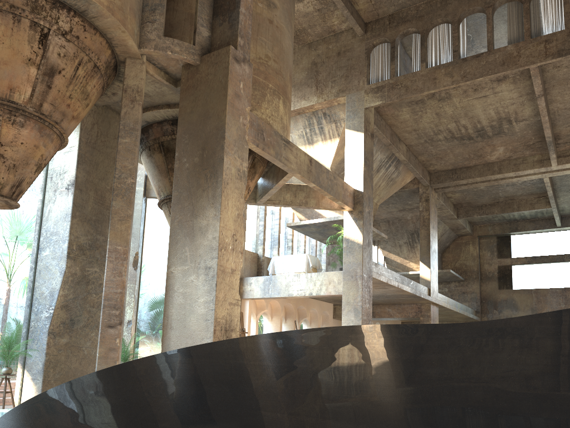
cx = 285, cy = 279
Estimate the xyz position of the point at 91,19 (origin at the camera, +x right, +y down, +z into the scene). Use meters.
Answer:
(-2.91, -3.91, 7.35)

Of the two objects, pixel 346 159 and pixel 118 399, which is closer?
pixel 118 399

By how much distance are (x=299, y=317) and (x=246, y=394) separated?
18937mm

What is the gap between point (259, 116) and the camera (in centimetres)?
1047

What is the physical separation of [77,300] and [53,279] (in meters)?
0.59

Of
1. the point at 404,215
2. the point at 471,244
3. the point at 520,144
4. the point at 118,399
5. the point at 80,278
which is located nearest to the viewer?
the point at 118,399

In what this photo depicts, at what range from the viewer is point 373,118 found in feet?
49.2

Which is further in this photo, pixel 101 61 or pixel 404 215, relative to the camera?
pixel 404 215

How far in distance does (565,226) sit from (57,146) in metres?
25.7

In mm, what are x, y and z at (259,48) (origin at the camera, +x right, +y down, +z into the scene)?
(-552, -5039, 10661)

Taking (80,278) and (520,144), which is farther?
(520,144)

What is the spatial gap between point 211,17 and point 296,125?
26.1 feet

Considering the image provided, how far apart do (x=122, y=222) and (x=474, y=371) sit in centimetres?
775

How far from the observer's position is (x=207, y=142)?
7.99 meters

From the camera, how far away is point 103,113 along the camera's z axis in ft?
33.1

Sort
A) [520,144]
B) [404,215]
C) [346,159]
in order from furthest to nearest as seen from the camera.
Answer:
1. [404,215]
2. [520,144]
3. [346,159]

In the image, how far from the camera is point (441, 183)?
66.7ft

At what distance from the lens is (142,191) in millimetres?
13384

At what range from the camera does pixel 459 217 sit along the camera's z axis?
2512cm

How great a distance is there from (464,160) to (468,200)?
5.15m

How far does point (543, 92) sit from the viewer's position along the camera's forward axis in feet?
44.1

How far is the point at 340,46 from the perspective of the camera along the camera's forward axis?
599 inches

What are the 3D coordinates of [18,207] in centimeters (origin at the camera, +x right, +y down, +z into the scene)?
(-427, -117, 782)
